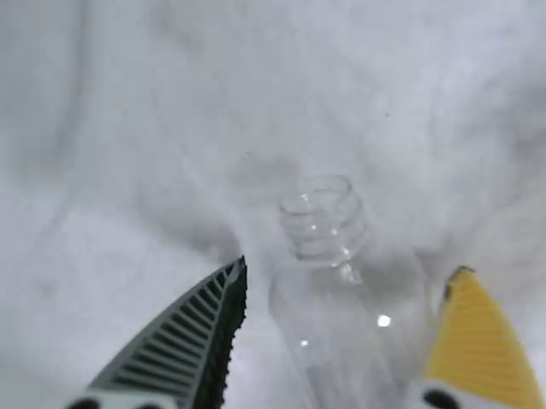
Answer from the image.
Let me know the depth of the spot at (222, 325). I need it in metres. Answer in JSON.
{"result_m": 0.101}
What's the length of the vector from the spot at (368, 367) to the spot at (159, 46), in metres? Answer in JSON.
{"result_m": 0.119}
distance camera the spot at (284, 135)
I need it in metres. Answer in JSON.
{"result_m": 0.108}
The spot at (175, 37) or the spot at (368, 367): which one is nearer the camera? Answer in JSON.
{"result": "spot at (175, 37)"}
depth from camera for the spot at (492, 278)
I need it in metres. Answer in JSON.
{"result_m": 0.127}
